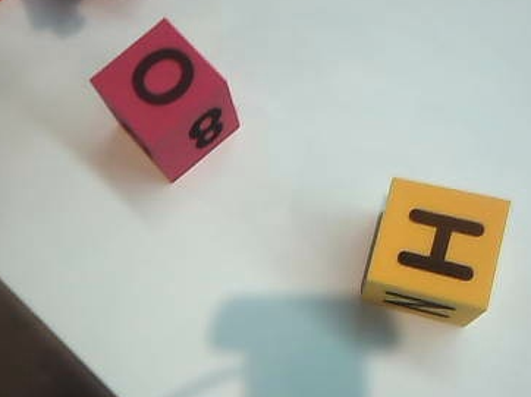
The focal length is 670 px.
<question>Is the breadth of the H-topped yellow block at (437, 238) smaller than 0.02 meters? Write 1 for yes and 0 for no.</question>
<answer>0</answer>
